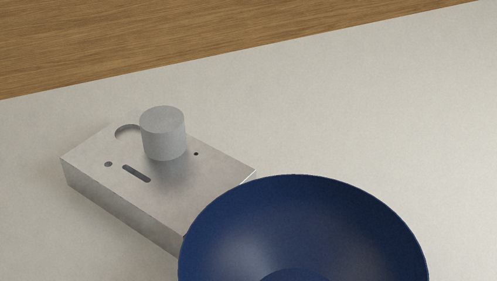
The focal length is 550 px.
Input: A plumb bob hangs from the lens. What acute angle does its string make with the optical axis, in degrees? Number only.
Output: 49
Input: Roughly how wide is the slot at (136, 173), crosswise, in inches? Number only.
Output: 0.2
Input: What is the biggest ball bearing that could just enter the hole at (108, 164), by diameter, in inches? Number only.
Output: 0.3
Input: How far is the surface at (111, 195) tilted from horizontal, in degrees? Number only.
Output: 89
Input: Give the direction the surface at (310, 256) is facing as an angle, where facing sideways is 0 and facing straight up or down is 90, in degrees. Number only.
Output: 60
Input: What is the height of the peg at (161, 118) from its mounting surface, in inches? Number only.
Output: 1.2
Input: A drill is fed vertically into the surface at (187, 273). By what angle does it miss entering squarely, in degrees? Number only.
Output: 71
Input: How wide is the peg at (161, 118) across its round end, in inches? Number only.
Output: 1.5
